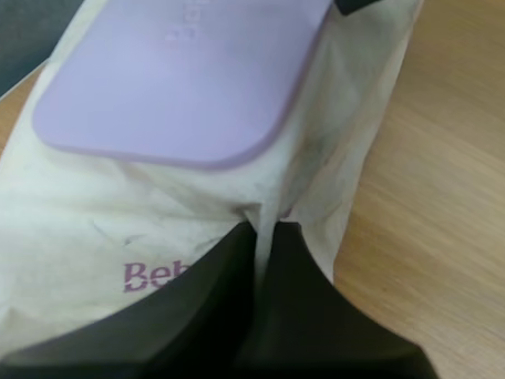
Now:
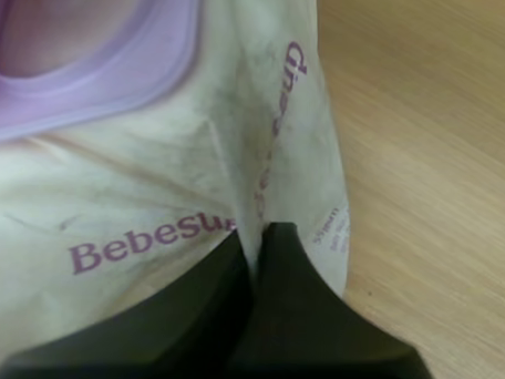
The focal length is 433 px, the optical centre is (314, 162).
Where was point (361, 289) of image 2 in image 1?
[376, 286]
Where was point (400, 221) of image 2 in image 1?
[412, 223]
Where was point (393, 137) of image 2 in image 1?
[405, 146]
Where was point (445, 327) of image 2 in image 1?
[454, 318]
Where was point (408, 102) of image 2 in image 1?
[418, 111]
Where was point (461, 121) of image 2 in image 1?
[469, 127]
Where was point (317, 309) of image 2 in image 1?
on the gripper
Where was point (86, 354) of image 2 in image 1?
on the gripper
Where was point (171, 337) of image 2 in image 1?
on the gripper
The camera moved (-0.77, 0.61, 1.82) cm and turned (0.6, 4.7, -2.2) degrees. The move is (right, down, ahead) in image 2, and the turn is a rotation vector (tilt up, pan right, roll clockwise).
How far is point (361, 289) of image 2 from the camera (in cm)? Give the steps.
Match in image 1: (376, 286)
Lens distortion: small
Without the rotation = (376, 286) rotated by (-0.6, -4.7, 2.2) degrees = (335, 292)
Shift in x = 335 − 361 = -26 px
Pixels from centre = 335 − 314 = 21 px
Depth = (focal length × move right − pixels from centre × move ahead) ÷ shift = (433 × (-0.77) − 21 × 1.82) ÷ (-26) = (-333.41 − 38.22) ÷ (-26) = -371.63 ÷ (-26) = 14.3 cm
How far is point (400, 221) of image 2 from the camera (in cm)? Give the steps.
Match in image 1: (412, 223)
Lens distortion: small
Without the rotation = (412, 223) rotated by (-0.6, -4.7, 2.2) degrees = (373, 230)
Shift in x = 373 − 400 = -27 px
Pixels from centre = 373 − 314 = 59 px
Depth = (focal length × move right − pixels from centre × move ahead) ÷ shift = (433 × (-0.77) − 59 × 1.82) ÷ (-27) = (-333.41 − 107.38) ÷ (-27) = -440.79 ÷ (-27) = 16.3 cm
